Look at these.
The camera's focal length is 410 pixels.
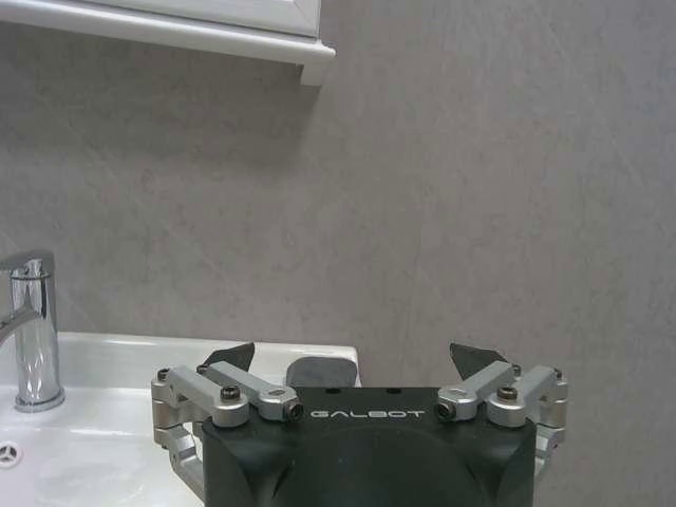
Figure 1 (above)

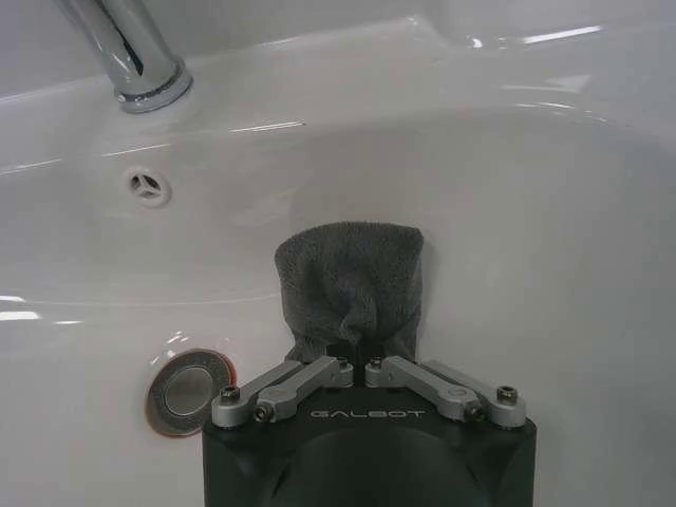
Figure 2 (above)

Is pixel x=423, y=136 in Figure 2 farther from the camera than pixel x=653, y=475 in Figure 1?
No
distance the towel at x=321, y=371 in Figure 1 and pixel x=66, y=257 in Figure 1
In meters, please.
0.368 metres
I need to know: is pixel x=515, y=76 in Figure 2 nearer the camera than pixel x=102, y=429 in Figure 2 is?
Yes
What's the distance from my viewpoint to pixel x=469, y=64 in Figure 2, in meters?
0.216 metres
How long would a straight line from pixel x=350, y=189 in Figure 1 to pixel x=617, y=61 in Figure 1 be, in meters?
0.421 metres
